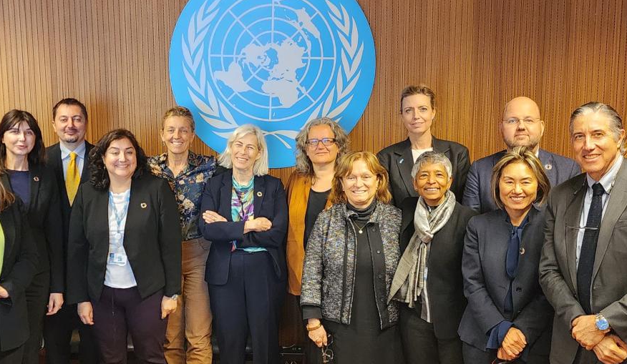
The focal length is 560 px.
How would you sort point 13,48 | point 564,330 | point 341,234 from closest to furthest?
point 564,330 → point 341,234 → point 13,48

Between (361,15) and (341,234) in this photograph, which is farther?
(361,15)

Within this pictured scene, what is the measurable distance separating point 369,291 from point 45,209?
1.80 metres

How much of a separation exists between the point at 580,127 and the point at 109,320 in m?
2.44

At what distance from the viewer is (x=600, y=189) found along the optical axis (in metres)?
2.29

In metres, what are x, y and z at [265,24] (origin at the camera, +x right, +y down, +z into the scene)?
(-0.34, -1.10, 3.92)

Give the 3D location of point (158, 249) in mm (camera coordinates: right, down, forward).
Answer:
(-842, 365, 2958)

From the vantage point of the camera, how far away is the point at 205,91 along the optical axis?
3.96 metres

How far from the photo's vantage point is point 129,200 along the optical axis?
2.92 m

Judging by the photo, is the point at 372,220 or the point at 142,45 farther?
the point at 142,45

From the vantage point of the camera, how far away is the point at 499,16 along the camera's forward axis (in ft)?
13.0

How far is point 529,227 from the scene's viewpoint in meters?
2.49

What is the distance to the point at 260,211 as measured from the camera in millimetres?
3090

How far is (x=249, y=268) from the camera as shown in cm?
305

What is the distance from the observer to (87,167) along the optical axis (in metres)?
3.20

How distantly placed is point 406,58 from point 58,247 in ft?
8.53

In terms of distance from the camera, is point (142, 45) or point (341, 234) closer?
point (341, 234)

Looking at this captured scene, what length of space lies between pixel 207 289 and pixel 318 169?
3.18 ft

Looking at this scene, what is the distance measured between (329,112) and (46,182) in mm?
1957

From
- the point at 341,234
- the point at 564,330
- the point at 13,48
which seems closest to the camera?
the point at 564,330

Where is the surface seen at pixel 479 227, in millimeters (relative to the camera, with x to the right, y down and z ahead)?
(728, 202, 2545)

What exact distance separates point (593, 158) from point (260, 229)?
158 centimetres

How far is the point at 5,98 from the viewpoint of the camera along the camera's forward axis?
3976 millimetres
